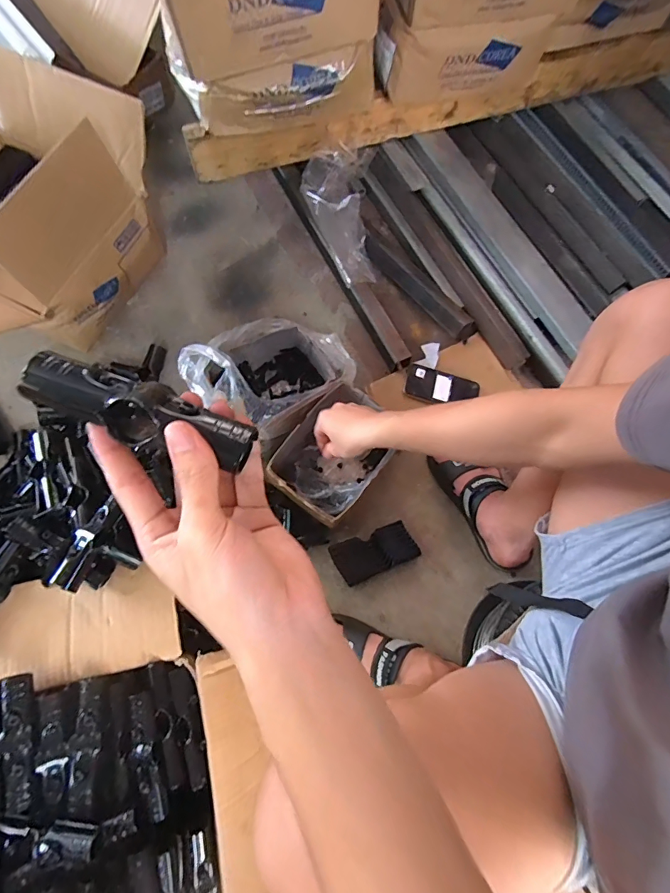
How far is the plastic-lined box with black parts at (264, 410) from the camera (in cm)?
75.1
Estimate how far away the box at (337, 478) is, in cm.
73.2
